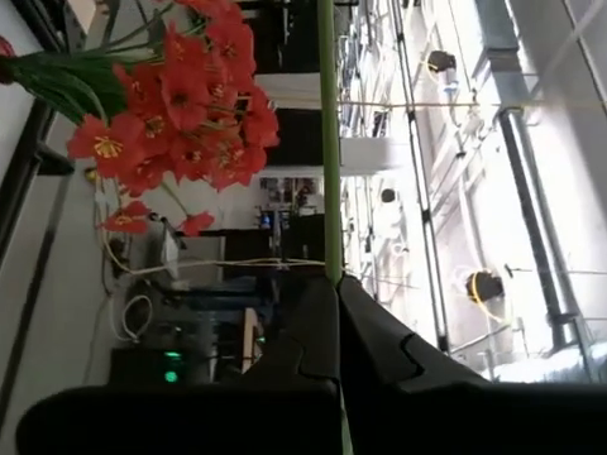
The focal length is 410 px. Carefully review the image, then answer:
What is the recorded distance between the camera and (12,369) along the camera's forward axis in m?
1.588

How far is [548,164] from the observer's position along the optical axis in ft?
9.921

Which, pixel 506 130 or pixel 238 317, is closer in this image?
pixel 238 317

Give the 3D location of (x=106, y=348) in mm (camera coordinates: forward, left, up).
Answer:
(2329, 1145, -702)

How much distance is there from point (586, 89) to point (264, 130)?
324.2cm

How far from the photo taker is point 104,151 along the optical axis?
0.645ft

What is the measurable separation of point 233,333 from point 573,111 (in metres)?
2.772

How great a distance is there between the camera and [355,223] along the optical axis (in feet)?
17.668

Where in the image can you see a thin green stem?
[329, 139]

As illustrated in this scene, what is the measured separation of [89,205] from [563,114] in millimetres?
3166

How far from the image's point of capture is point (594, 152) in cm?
264.3

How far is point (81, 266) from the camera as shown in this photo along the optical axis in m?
2.083

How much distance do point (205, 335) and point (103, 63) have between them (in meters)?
2.604

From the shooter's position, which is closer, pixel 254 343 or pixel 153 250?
pixel 254 343

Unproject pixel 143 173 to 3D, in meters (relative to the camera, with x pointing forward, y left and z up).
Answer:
(0.265, 0.105, 0.035)

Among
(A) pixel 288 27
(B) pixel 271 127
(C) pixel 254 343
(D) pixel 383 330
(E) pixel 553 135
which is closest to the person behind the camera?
(D) pixel 383 330

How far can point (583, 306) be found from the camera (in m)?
2.662

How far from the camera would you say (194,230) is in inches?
13.12
